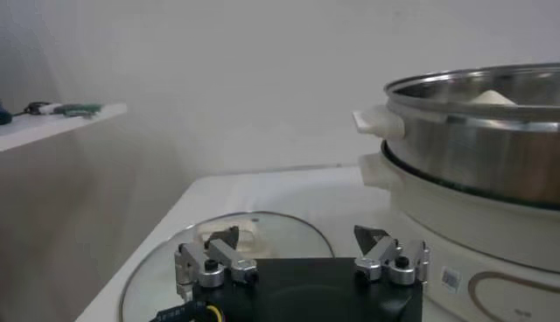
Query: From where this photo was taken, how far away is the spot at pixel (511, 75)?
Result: Its depth is about 39 cm.
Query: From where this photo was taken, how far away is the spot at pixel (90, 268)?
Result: Its depth is about 87 cm.
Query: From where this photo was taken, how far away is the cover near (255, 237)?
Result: Its depth is about 37 cm.
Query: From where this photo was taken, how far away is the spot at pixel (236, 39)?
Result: Its depth is about 61 cm.
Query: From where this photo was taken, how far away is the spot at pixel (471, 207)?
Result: Its depth is about 24 cm.
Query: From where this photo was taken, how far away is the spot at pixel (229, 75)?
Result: Its depth is about 64 cm.
